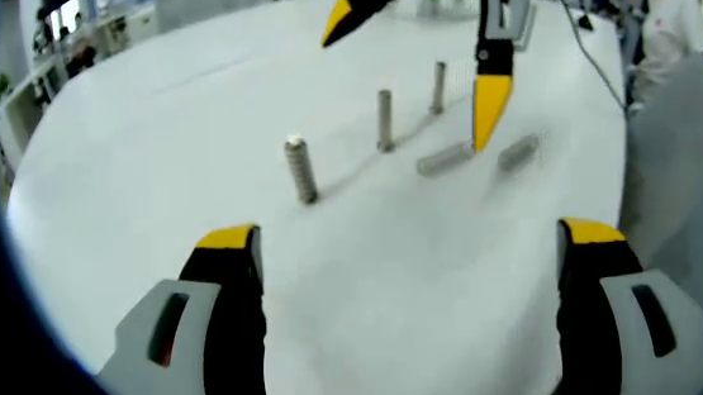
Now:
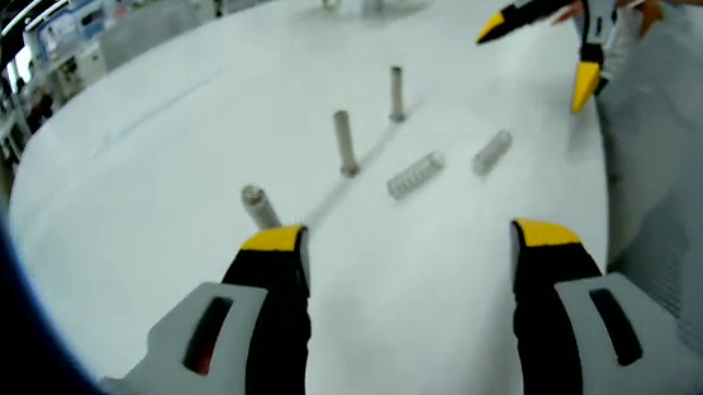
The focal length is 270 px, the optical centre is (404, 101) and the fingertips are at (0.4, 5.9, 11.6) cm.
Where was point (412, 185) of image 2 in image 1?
[439, 168]
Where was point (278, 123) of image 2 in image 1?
[324, 97]
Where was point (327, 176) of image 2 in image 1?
[363, 148]
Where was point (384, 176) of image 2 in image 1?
[415, 156]
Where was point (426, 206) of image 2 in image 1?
[451, 189]
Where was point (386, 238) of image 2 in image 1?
[408, 210]
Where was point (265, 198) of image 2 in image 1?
[305, 149]
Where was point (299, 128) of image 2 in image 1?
[343, 104]
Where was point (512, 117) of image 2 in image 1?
[541, 124]
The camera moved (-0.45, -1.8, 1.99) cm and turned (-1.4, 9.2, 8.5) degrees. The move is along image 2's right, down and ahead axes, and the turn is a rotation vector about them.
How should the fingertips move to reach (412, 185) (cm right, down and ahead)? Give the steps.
Same point in image 1: (439, 168)
Lens distortion: too large to triangulate
Estimated depth ≈ 20.3 cm
Right of the camera ≈ 0.6 cm
Down from the camera ≈ 6.6 cm
Offset = (right, down, depth) − fingertips = (0.6, 6.6, 20.3) − (0.4, 5.9, 11.6) = (0.2, 0.7, 8.7) cm
Between the fingers? no
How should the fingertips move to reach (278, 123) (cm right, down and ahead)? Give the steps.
Same point in image 1: (324, 97)
Lens distortion: too large to triangulate
Estimated depth ≈ 27.6 cm
Right of the camera ≈ -14.1 cm
Down from the camera ≈ 2.5 cm
Offset = (right, down, depth) − fingertips = (-14.1, 2.5, 27.6) − (0.4, 5.9, 11.6) = (-14.5, -3.4, 16.0) cm
Between the fingers? no
